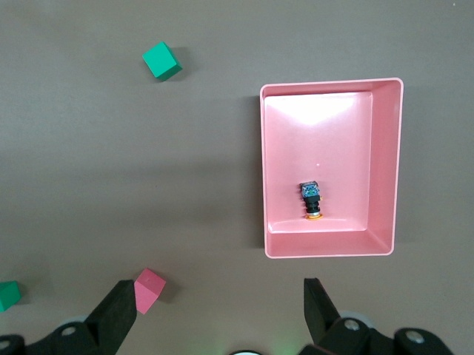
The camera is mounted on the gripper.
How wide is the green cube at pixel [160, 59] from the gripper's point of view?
2.0 inches wide.
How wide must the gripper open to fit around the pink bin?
About 10.0 inches across.
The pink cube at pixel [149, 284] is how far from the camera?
25.2 inches, roughly.
